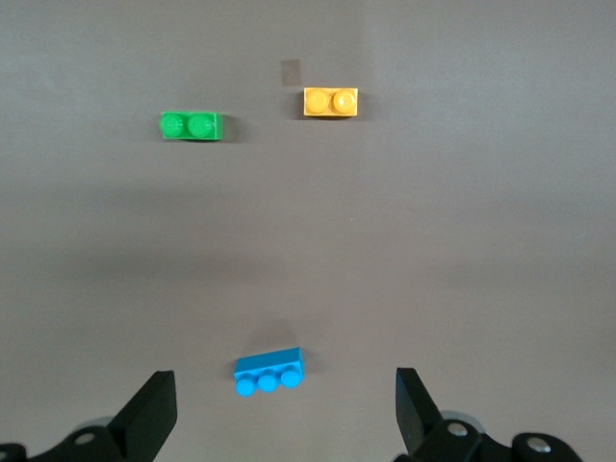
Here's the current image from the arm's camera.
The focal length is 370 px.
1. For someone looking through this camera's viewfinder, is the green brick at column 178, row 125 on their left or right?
left
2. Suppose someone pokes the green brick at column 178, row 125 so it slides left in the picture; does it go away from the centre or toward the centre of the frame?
away from the centre
